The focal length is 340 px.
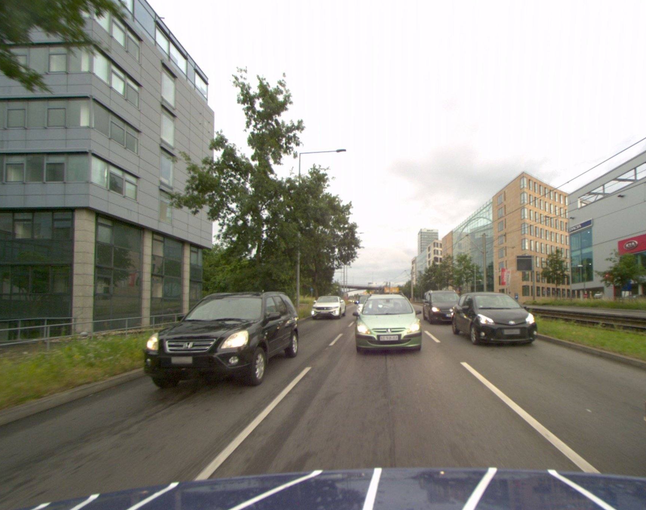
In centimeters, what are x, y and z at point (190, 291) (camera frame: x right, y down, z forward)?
(-1175, 361, 3348)

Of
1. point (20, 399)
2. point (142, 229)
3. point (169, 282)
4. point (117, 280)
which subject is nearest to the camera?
point (20, 399)

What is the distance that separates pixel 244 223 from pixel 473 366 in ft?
47.3

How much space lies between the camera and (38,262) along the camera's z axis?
2412 cm

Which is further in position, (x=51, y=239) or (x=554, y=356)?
(x=51, y=239)

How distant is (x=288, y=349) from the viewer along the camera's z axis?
809 centimetres

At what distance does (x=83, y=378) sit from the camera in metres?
6.95

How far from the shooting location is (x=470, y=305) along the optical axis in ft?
31.7

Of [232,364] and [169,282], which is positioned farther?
[169,282]

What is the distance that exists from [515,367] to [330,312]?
48.9ft

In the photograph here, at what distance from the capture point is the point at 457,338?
35.8ft

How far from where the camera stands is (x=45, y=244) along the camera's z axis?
952 inches

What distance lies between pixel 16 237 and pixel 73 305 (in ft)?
19.3

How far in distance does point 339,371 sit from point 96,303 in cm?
2211

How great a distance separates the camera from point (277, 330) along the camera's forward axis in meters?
7.15

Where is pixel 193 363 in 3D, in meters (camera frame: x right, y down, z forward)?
(-2.06, 1.80, 5.82)

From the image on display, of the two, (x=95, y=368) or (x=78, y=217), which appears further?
(x=78, y=217)

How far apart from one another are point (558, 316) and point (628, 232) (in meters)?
34.8

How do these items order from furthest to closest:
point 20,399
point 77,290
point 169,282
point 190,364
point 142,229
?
point 169,282, point 142,229, point 77,290, point 20,399, point 190,364

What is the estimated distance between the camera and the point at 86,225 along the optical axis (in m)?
23.8

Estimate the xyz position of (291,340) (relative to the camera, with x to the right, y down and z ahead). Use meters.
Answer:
(-0.70, 2.10, 8.31)

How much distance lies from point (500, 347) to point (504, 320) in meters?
0.72

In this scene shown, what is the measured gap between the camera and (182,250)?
33.0m
